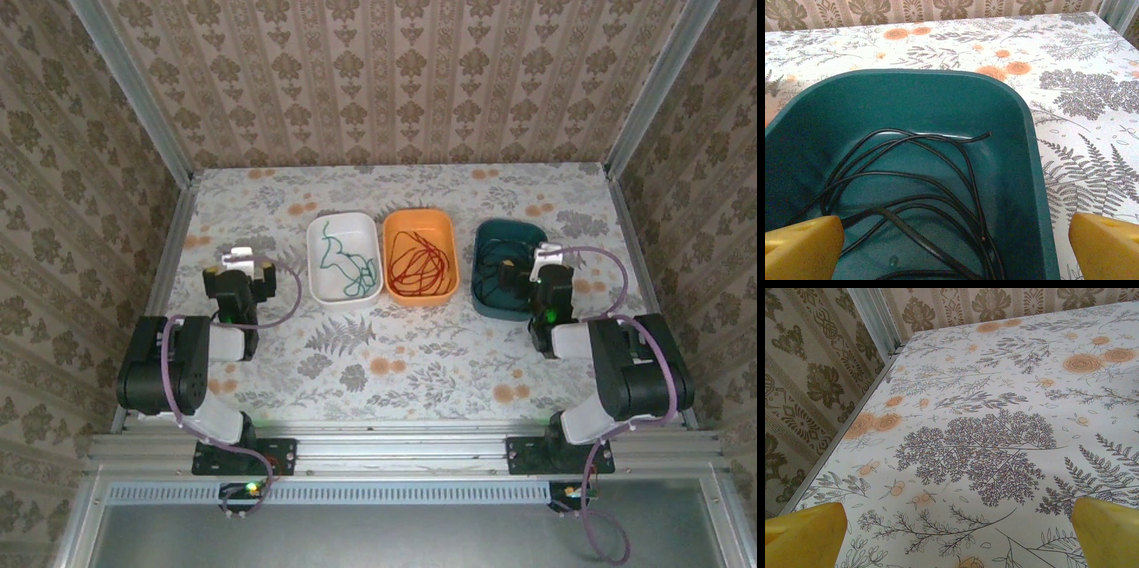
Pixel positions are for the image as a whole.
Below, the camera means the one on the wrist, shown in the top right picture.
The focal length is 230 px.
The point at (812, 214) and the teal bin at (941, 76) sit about 0.141 meters from each other.
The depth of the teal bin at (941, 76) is 0.167 meters.
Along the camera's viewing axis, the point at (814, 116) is 0.178 meters out.
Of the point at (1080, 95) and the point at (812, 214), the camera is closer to the point at (812, 214).
